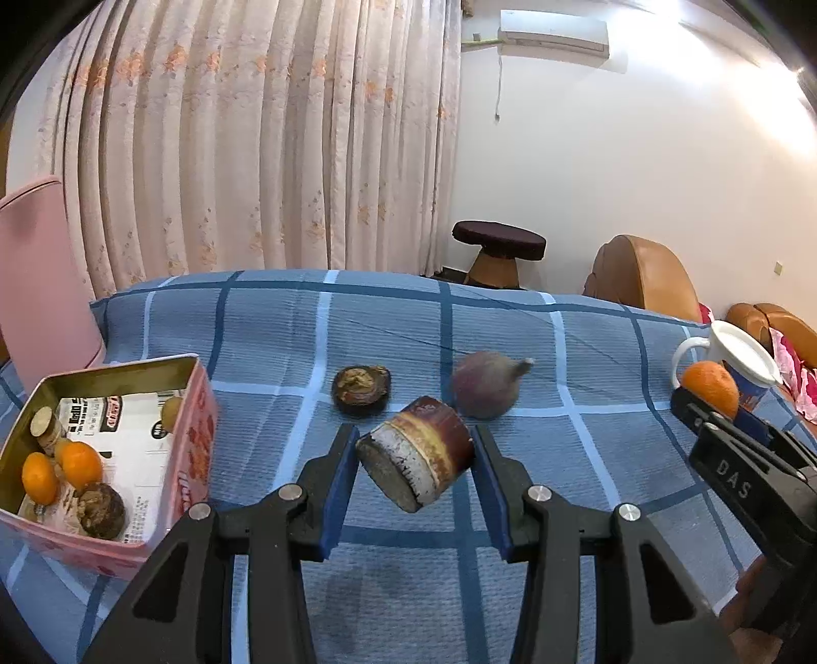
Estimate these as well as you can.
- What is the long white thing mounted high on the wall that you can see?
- It is an air conditioner.
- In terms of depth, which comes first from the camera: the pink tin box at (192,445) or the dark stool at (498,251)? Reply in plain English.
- I'd say the pink tin box.
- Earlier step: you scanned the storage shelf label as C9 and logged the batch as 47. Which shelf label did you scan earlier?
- Shelf label C9
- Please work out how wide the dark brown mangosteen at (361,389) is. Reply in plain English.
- 42 mm, roughly.
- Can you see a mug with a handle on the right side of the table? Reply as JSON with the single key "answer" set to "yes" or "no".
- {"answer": "yes"}
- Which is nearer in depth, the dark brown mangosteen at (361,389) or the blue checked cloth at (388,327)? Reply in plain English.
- The dark brown mangosteen is in front.
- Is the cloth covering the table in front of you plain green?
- No, it's blue and checked.
